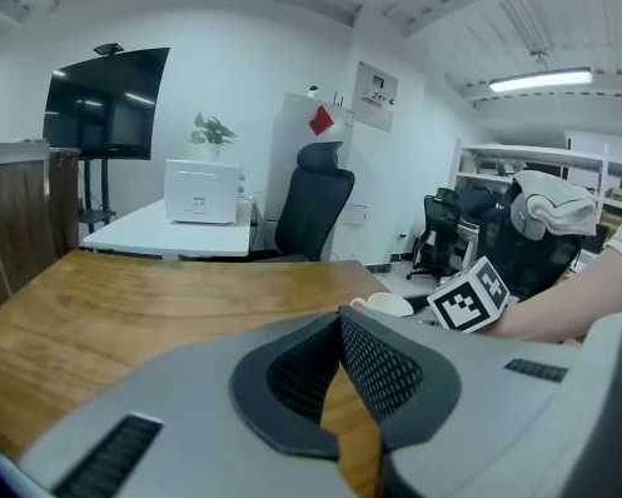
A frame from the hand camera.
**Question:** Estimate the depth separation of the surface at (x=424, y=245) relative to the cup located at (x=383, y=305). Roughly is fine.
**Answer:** about 1.5 m

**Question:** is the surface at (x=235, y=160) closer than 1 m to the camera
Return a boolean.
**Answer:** false

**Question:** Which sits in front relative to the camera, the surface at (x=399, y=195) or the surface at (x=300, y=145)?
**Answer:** the surface at (x=300, y=145)

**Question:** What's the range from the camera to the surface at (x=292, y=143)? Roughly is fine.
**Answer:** about 1.1 m

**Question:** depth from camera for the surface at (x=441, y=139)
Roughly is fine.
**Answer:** about 1.9 m

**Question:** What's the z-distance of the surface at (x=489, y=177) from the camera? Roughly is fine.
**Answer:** about 1.7 m

